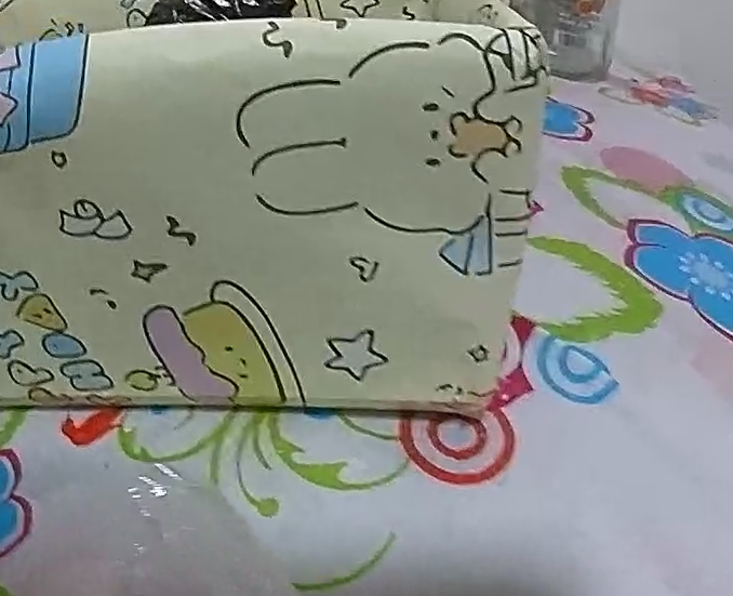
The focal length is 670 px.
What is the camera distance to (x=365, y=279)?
0.137 m

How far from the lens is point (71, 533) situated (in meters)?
0.135

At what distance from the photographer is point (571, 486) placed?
0.154 metres

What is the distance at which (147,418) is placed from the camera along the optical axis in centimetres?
16.5

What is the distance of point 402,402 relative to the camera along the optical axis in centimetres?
16.0

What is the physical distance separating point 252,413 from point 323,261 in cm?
5.5

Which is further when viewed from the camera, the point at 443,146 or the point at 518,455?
the point at 518,455

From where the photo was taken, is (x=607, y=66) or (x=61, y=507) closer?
(x=61, y=507)

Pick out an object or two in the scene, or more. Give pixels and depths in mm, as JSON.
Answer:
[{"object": "box", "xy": [170, 219], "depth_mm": 127}]

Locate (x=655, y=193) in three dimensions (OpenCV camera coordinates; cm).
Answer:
(14.0, -5.9, 30.4)

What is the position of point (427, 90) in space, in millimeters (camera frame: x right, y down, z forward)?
(11, -38, 115)

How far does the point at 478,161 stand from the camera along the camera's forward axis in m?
0.123

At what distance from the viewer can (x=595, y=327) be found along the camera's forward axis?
0.680ft

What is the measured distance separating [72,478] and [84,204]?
0.070m

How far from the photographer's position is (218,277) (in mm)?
136

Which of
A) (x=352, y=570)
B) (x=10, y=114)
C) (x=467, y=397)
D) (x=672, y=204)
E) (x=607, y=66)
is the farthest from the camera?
(x=607, y=66)

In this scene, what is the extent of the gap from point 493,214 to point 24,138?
0.091 metres

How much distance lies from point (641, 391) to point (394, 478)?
0.274 feet
